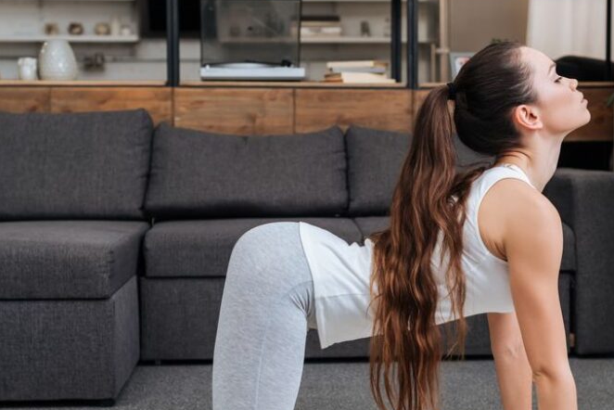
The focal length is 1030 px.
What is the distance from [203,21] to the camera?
4.24 metres

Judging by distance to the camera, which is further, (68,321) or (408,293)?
(68,321)

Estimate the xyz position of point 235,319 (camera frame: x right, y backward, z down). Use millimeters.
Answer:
(-118, -1692, 189)

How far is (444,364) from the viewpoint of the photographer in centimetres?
316

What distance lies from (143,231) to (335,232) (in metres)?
0.63

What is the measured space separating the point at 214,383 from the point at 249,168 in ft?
6.41

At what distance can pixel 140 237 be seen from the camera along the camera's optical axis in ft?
10.6

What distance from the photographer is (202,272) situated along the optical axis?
3.17 m

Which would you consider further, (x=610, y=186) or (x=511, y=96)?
(x=610, y=186)

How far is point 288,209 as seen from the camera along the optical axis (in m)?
3.60

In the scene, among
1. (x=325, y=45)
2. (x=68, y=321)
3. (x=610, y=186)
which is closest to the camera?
(x=68, y=321)

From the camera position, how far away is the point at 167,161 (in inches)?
144

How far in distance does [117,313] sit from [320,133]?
129cm

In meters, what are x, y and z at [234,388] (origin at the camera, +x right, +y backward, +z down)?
(-0.12, -1.67, 0.30)

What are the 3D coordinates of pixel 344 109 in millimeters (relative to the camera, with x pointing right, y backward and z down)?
(146, -3992, -368)

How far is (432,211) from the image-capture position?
164 cm

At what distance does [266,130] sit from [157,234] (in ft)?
3.01

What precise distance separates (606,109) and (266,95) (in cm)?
134

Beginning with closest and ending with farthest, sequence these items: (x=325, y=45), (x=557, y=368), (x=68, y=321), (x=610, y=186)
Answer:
(x=557, y=368)
(x=68, y=321)
(x=610, y=186)
(x=325, y=45)

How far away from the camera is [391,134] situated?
12.3ft

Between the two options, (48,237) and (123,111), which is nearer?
(48,237)

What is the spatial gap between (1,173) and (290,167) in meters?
1.00

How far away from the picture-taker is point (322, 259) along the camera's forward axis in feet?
5.59
